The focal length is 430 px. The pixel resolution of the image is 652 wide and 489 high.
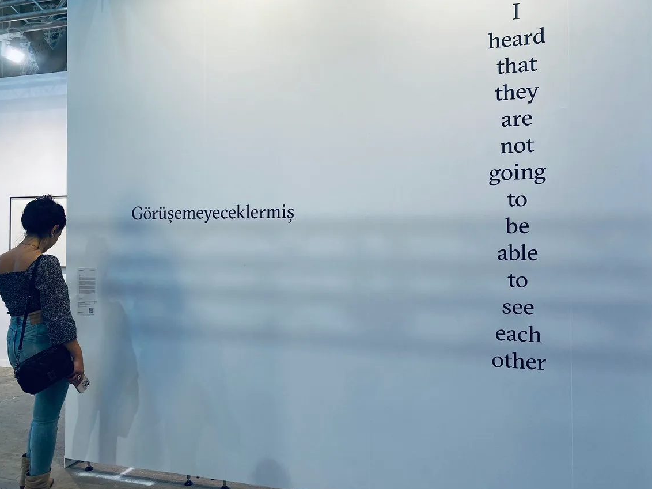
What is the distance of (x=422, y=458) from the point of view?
227cm

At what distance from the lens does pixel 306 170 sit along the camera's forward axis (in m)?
2.42

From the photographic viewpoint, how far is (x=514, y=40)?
216 cm

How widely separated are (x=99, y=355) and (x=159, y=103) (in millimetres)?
1641

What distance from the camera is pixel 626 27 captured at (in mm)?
2048

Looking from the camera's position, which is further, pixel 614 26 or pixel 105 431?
pixel 105 431

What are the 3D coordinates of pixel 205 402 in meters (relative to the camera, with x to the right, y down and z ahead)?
(-0.71, 0.93, 2.56)

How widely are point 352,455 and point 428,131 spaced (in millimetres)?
1786

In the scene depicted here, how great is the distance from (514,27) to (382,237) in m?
1.24

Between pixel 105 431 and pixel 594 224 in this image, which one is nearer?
pixel 594 224

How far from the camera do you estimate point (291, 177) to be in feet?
8.00

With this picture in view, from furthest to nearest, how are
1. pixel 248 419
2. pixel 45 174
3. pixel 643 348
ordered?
pixel 45 174
pixel 248 419
pixel 643 348

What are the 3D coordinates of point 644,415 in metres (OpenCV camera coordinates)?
(1.49, 0.80, 2.03)

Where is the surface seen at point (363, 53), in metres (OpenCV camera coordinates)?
(0.21, -1.04, 2.34)

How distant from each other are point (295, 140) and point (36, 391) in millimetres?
1849

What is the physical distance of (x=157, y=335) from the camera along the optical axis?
8.71ft

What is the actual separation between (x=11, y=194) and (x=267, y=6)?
4418 millimetres

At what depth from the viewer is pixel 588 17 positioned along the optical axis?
2.08m

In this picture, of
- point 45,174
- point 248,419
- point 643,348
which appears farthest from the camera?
point 45,174

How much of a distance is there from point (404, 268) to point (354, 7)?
1452mm

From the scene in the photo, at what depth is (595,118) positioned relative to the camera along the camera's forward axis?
208cm

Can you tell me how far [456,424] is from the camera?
222 cm
